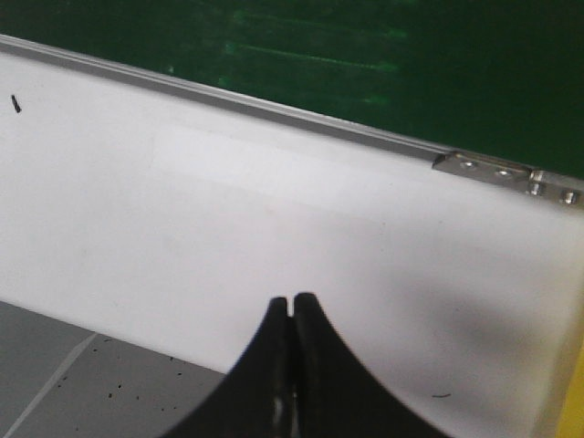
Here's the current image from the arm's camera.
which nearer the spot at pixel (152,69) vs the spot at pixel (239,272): the spot at pixel (152,69)
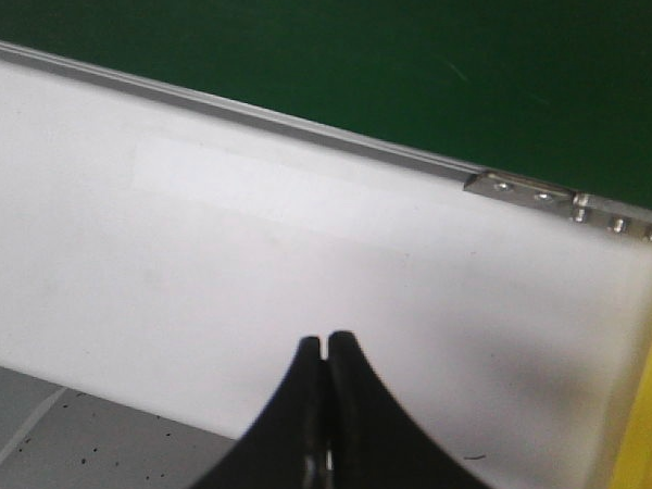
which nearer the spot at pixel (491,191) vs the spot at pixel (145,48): the spot at pixel (145,48)
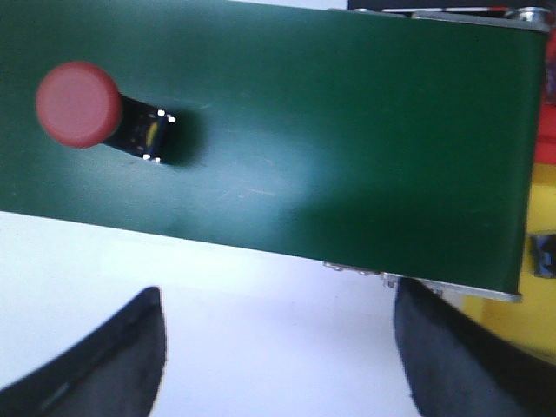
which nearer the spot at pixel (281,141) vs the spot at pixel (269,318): the spot at pixel (281,141)
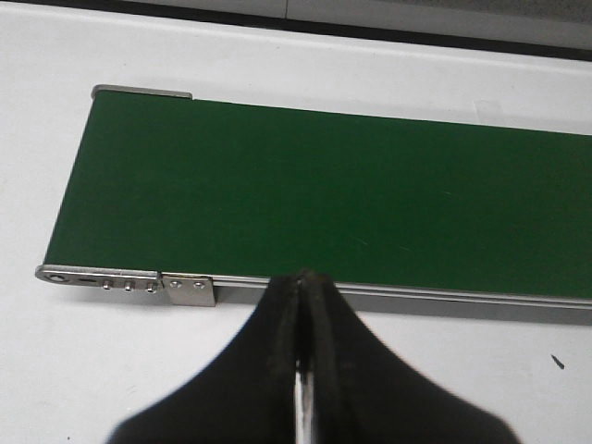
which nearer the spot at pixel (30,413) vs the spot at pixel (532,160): the spot at pixel (30,413)
